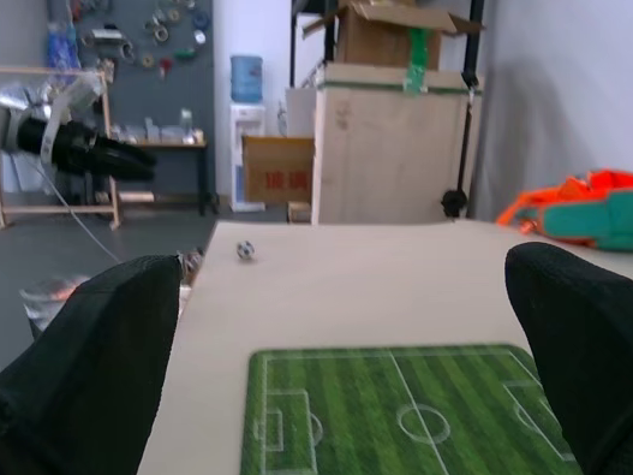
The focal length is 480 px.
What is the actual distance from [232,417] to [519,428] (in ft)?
0.616

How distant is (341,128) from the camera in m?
1.196

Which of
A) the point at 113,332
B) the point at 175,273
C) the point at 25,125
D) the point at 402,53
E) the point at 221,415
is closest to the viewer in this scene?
the point at 113,332

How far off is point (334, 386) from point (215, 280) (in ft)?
0.778

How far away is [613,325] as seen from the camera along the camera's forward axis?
6.6 centimetres

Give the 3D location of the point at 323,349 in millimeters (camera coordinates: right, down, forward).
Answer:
(6, 94, 397)

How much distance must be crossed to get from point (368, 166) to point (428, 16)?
377mm

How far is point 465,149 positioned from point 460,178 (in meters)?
0.075

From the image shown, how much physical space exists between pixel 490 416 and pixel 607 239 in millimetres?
487

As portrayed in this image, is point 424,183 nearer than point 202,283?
No

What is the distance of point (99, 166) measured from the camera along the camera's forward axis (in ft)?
1.724

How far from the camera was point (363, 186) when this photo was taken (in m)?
1.233

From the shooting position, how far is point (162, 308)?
9.2cm

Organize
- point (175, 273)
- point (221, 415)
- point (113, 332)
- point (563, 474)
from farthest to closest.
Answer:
point (221, 415), point (563, 474), point (175, 273), point (113, 332)

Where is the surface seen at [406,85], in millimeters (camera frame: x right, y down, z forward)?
(223, -374, 1159)

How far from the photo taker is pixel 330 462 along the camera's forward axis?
27.1 centimetres

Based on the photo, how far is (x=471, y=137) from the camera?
1.206 metres

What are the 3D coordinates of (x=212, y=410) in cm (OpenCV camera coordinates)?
(-7.0, 11.6, 31.8)

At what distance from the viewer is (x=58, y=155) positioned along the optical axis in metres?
0.510

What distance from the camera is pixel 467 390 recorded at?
1.126 ft

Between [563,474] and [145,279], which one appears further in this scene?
[563,474]

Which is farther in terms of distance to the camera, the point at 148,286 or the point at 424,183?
the point at 424,183

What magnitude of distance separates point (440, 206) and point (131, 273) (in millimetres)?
1228
